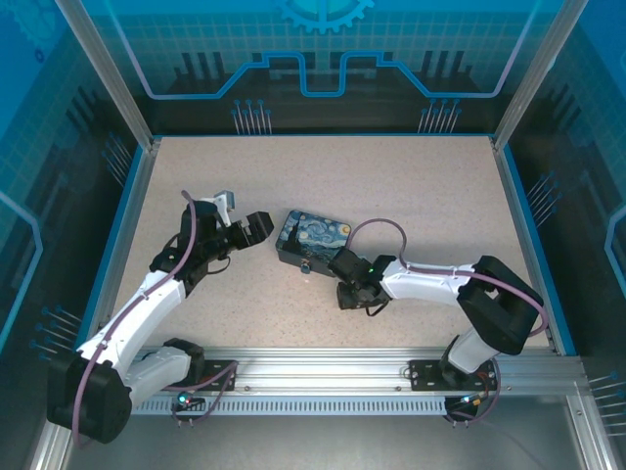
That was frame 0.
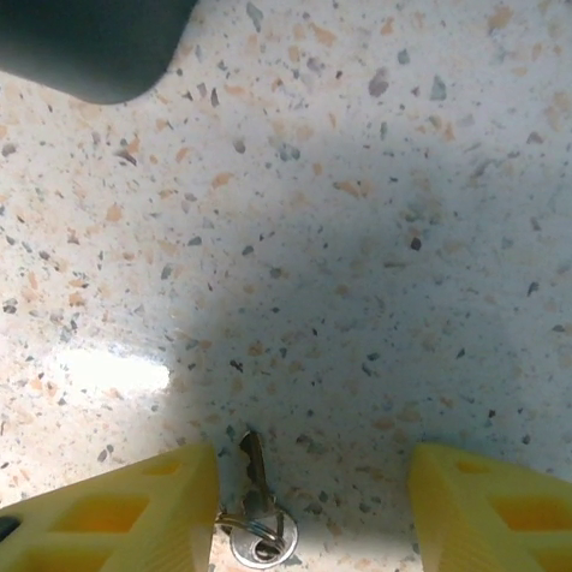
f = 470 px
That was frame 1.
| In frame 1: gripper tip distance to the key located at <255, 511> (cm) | 1.6 |
